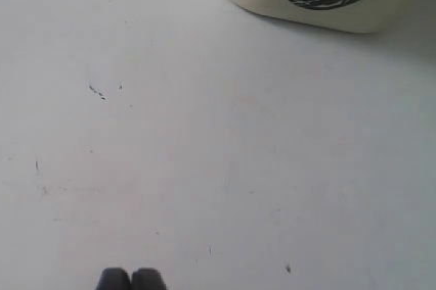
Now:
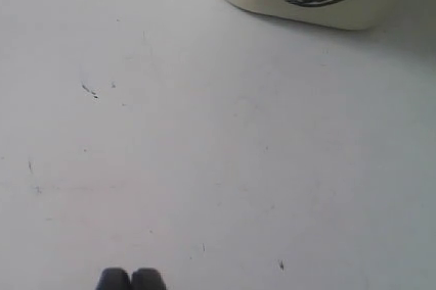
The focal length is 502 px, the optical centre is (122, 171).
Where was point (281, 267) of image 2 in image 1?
[288, 269]
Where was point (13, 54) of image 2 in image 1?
[21, 55]
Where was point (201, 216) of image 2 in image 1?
[206, 219]
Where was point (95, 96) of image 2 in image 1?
[102, 97]
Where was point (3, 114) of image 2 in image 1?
[10, 114]
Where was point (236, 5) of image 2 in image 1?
[243, 7]
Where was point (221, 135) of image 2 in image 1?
[227, 137]
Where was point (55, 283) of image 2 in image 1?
[61, 283]
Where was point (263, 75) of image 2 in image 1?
[270, 77]
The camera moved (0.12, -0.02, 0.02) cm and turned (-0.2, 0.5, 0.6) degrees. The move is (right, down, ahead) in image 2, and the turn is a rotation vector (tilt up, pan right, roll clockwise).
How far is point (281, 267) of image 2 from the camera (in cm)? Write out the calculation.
In image 1: (288, 269)
Lens distortion: small
With the camera's turn undone = (288, 269) rotated by (0.2, -0.5, -0.6) degrees = (284, 265)
Parallax in x = 284 − 281 = 3 px, too small to triangulate
Depth by eye ≈ 28.3 cm
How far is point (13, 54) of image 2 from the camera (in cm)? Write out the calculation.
In image 1: (21, 55)
Lens distortion: small
With the camera's turn undone = (21, 55) rotated by (0.2, -0.5, -0.6) degrees = (15, 54)
Parallax in x = 15 − 13 = 2 px, too small to triangulate
Depth by eye ≈ 35.7 cm
